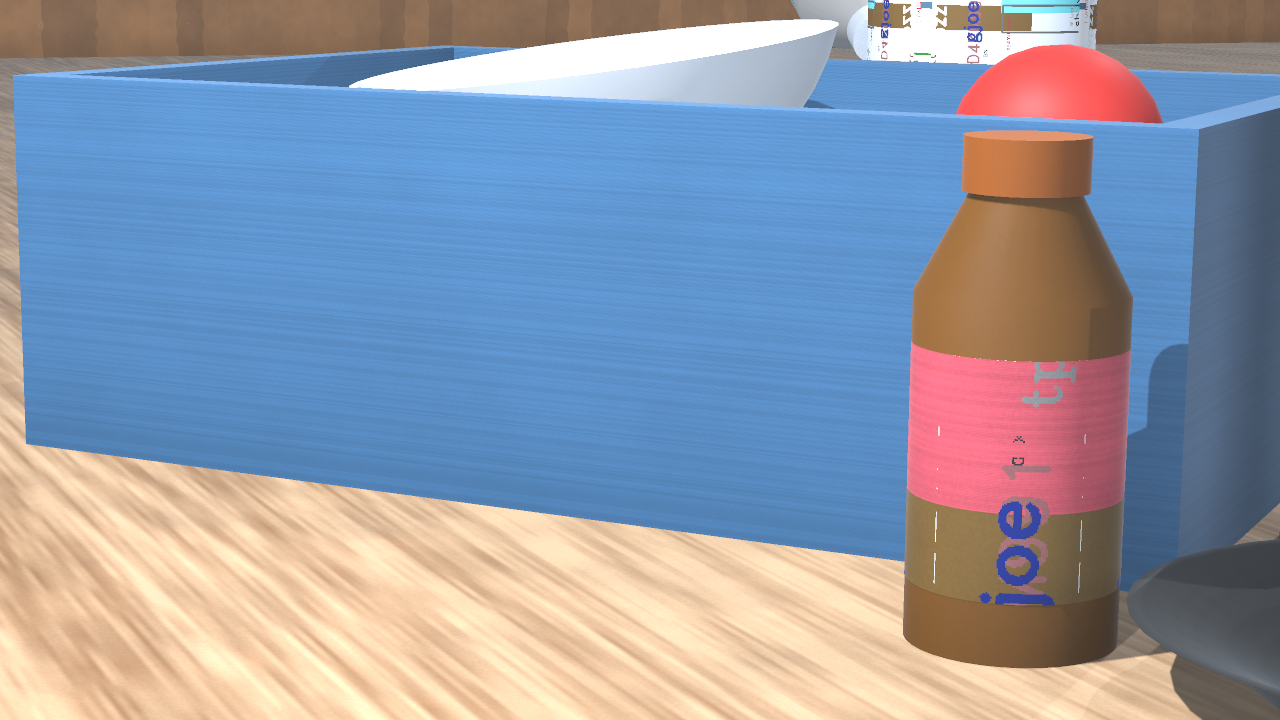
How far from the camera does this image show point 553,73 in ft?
2.926

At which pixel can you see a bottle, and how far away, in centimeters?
[1018, 416], 54.6 centimeters

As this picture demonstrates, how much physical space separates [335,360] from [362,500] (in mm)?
44

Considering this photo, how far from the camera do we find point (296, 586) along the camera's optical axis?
0.619 metres

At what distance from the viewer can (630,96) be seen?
0.741 m

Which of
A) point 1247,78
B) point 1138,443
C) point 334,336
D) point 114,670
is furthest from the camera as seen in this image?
point 1247,78

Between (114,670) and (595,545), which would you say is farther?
(595,545)

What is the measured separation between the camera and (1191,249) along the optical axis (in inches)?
23.66

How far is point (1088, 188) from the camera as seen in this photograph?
0.555 metres

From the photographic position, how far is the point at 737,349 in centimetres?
66.3

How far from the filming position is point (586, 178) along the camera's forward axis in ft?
2.220

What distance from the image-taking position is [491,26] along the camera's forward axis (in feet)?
11.055

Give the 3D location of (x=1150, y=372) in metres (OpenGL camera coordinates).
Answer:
(0.130, -0.003, -0.611)

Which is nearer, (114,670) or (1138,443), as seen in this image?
(114,670)

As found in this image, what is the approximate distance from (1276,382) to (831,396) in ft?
0.469

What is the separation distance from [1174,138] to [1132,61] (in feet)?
9.085

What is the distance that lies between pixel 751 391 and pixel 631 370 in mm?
37

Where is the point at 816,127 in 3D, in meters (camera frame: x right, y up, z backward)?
(0.047, 0.062, -0.642)
